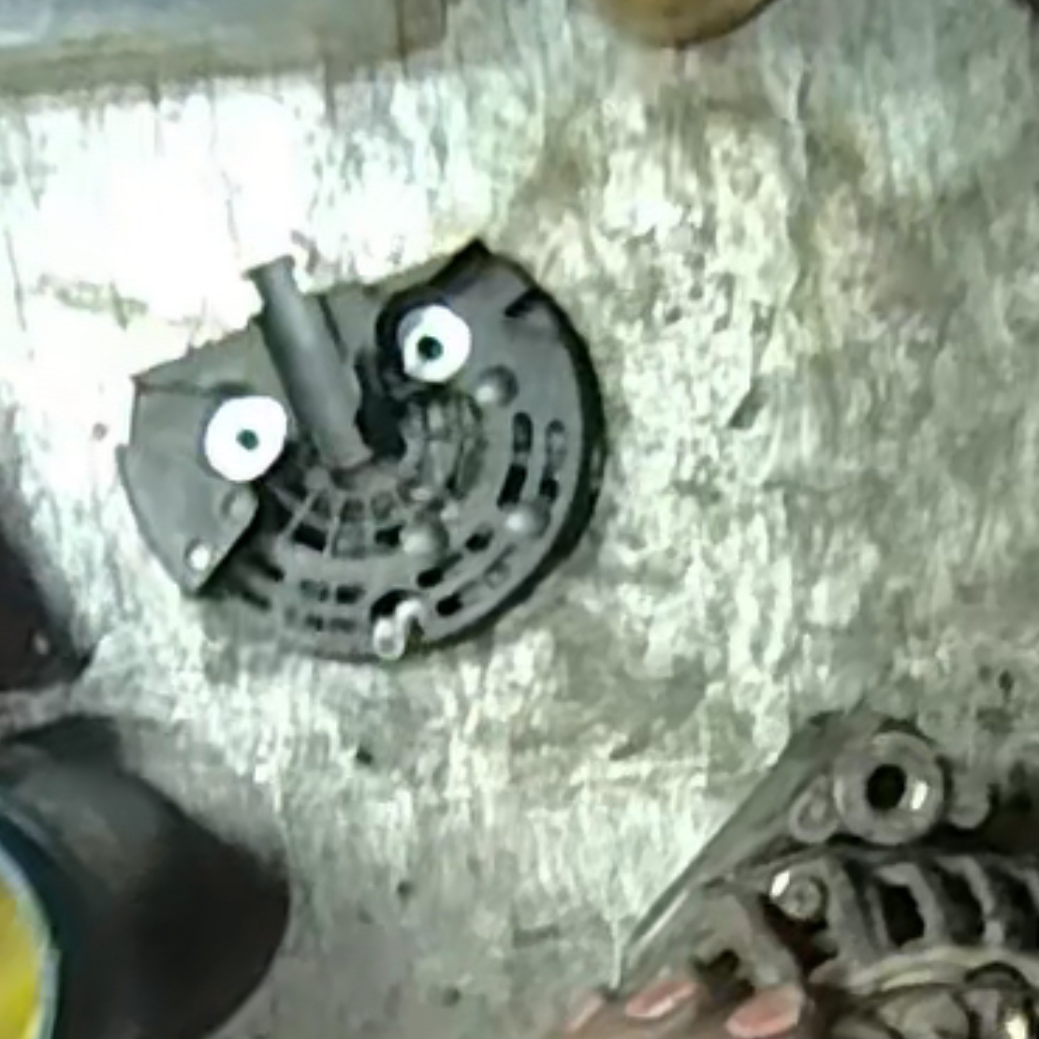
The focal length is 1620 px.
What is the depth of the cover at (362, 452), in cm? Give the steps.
Edges: (119, 455), (605, 452)
Physical size ≈ 12.9 cm
Apparent size = √((605 - 119)² + (455 - 452)²) = 486 px
Distance = focal length × physical size / apparent size = 1620 × 12.9 / 486 = 43.0 cm
